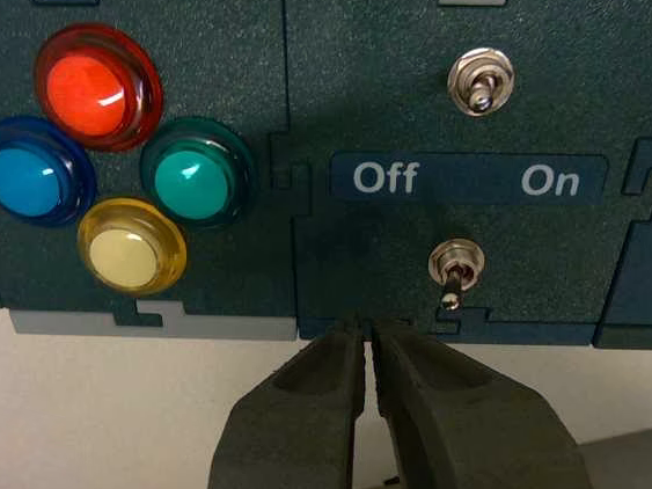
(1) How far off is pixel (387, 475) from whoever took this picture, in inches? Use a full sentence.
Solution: From where the picture was taken, pixel (387, 475) is about 13.1 in away.
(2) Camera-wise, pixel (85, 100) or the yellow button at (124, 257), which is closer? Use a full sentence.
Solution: Weighing pixel (85, 100) against the yellow button at (124, 257) for camera distance, the nearer is pixel (85, 100).
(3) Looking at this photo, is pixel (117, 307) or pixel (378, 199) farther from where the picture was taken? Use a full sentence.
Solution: Between pixel (117, 307) and pixel (378, 199), the more distant from the lens is pixel (117, 307).
